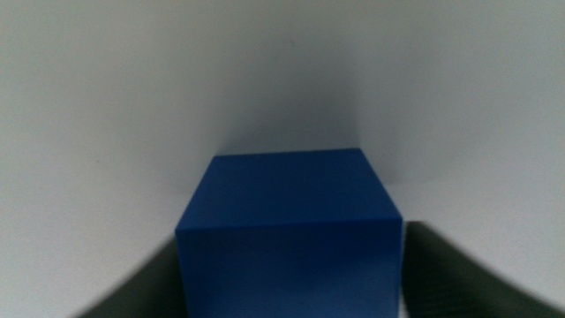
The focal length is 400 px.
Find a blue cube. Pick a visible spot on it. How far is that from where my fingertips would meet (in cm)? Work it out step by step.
Where the fingertips would meet: at (299, 257), depth ≈ 11.9 cm
Blue cube: at (289, 230), depth ≈ 9.2 cm
Forward = object depth − fingertip depth = 9.2 − 11.9 = -2.7 cm
Right of the fingertips ≈ -0.3 cm
Down from the fingertips ≈ -1.2 cm
Straight-line distance = √(forward² + right² + down²) = √((-2.7)² + (-0.3)² + (-1.2)²) = 3.0 cm
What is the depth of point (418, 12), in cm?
12.3
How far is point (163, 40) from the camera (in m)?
0.129
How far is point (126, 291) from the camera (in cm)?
8.4
